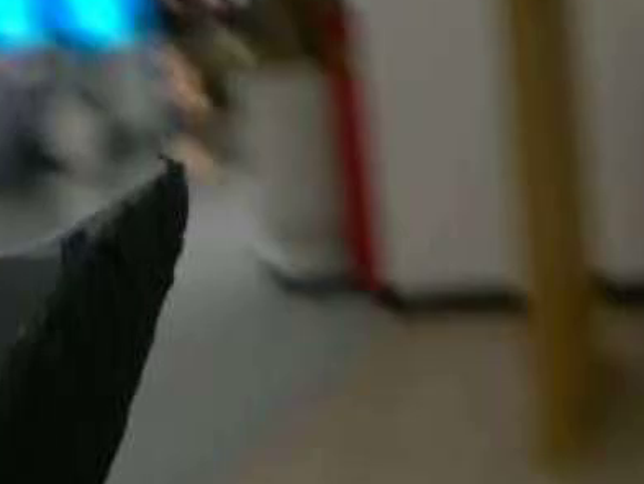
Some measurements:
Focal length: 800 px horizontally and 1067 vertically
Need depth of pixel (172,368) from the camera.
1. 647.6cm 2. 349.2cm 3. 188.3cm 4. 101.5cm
3

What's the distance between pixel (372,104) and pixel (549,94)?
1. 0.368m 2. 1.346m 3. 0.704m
3

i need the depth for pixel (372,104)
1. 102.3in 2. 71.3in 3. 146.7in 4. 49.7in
2

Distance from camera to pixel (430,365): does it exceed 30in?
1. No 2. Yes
2

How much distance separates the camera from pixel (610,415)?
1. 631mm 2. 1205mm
2

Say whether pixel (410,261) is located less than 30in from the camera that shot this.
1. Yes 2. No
2

